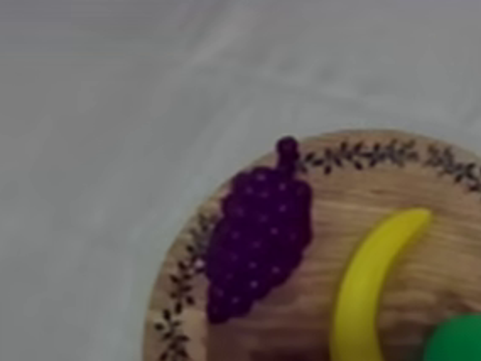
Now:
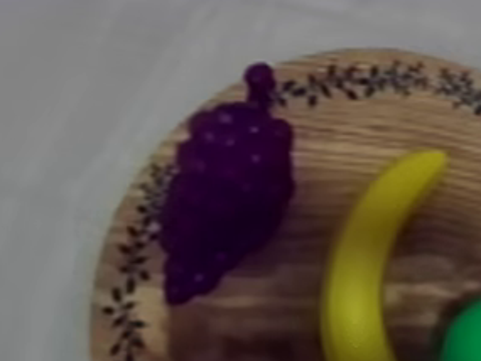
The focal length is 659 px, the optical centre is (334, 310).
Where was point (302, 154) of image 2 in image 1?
[319, 211]
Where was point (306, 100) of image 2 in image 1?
[323, 169]
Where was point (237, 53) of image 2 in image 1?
[269, 130]
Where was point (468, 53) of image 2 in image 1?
[449, 132]
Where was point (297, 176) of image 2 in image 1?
[315, 227]
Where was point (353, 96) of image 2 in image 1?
[359, 167]
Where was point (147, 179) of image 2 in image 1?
[195, 226]
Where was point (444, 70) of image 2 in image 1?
[431, 146]
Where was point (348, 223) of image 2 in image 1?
[352, 261]
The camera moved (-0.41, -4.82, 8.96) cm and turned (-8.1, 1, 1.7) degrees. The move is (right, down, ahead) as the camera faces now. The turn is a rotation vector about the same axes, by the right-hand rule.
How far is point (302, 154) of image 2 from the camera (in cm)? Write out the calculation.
In image 1: (319, 211)
Lens distortion: small
Corrected for the turn = (319, 211) rotated by (8.1, -1, -1.7) degrees = (302, 114)
Disparity in y = 114 - 154 = -40 px
Pixels from centre = 114 - 310 = -196 px
Depth = (focal length * move down - pixels from centre * move ahead) / disparity = (659 * (-4.82) - (-196) * 8.96) / (-40) = (-3176.38 - (-1756.16)) / (-40) = -1420.22 / (-40) = 35.5 cm
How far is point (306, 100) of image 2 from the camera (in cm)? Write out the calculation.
In image 1: (323, 169)
Lens distortion: too large to triangulate
Estimated depth ~ 35.6 cm
